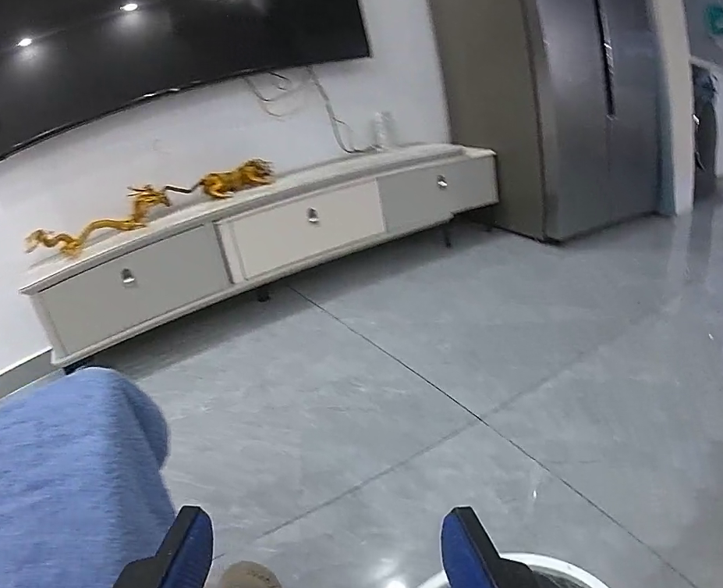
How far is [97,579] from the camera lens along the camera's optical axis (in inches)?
8.24

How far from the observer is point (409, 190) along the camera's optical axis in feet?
5.871

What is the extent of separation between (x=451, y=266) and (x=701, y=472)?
1.192m

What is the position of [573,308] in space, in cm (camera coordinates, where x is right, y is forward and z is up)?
(66.5, 140.6, -2.0)

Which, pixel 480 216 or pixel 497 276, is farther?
pixel 480 216

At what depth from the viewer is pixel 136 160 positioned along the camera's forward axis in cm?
150.6

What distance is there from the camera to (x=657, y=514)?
67.7cm

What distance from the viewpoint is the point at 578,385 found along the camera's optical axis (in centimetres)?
105.7

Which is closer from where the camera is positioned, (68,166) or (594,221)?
(68,166)

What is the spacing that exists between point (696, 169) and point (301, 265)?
256.4 cm

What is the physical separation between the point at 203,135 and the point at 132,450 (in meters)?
1.474

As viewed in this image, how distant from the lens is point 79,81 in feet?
4.140

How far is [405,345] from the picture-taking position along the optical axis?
1323mm

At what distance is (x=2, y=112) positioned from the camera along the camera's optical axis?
1144 millimetres

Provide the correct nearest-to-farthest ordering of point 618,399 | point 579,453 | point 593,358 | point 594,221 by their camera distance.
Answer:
point 579,453 < point 618,399 < point 593,358 < point 594,221

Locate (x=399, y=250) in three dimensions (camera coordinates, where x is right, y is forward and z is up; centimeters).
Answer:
(16.1, 201.7, 18.6)

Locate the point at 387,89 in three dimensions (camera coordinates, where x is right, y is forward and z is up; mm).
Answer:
(120, 1941, 891)

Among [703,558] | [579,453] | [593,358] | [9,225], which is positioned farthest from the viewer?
[9,225]

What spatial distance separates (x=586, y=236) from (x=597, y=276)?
1.539 feet

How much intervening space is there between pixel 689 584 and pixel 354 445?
725mm

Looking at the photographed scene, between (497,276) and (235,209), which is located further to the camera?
(497,276)

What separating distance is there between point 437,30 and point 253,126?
3.175ft

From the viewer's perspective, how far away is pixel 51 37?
1.158 m
